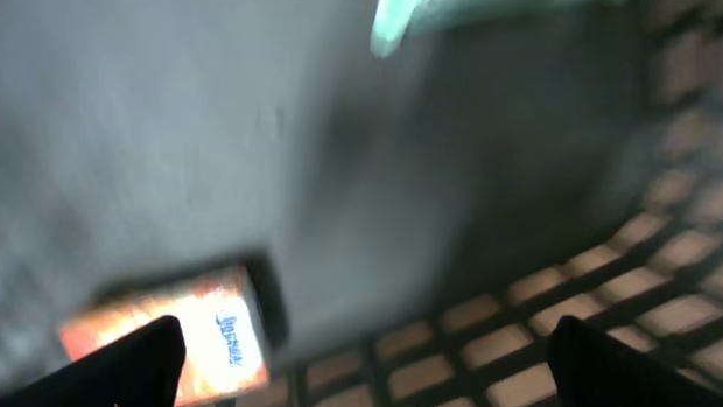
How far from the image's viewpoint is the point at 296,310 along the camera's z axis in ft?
0.618

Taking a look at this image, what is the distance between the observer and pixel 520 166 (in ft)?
0.623

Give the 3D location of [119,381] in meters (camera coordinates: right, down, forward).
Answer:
(-0.049, 0.036, 0.075)

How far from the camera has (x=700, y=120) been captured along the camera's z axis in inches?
6.83

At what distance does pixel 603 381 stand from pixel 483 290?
0.437ft

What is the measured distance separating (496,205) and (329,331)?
0.107m

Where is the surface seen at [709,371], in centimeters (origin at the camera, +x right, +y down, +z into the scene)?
(12.0, 5.8, 12.9)

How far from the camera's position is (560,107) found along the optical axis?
0.610 feet

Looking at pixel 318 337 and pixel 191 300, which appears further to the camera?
pixel 318 337

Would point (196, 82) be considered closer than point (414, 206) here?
Yes

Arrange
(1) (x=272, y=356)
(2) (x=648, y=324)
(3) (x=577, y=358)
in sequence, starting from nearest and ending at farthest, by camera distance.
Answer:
(3) (x=577, y=358) < (2) (x=648, y=324) < (1) (x=272, y=356)

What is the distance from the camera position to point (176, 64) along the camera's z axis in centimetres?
15.1

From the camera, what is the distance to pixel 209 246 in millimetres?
173

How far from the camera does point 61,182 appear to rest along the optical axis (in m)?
0.156

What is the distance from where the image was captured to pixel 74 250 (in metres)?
0.164

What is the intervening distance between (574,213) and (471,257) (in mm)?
61

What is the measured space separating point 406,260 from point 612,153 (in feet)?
0.403

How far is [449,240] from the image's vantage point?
0.633ft

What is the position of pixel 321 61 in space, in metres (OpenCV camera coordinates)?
(-0.017, -0.060, 0.160)

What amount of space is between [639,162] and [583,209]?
4.0 centimetres

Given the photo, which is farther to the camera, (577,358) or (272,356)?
(272,356)

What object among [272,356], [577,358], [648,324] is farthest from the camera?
[272,356]
